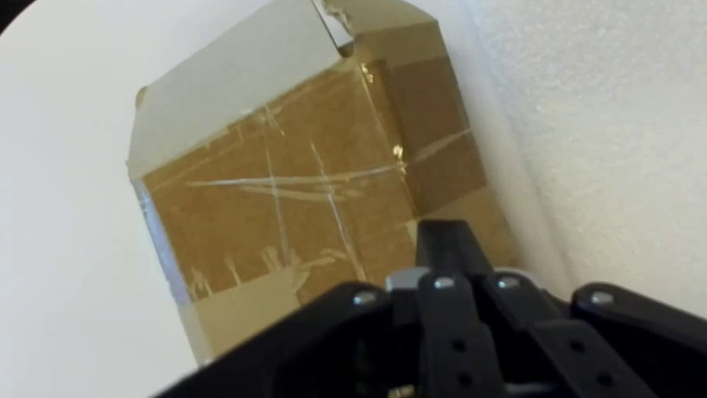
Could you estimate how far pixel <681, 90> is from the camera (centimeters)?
That's 19.1 centimetres.

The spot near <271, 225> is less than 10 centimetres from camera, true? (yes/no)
No.

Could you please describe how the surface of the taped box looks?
It is covered with glossy tape that has creases and pale, shiny streaks.

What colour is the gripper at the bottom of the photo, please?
The gripper is mainly black.

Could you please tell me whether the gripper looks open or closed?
It looks closed.

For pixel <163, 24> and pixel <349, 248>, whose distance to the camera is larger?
Pixel <163, 24> is more distant.

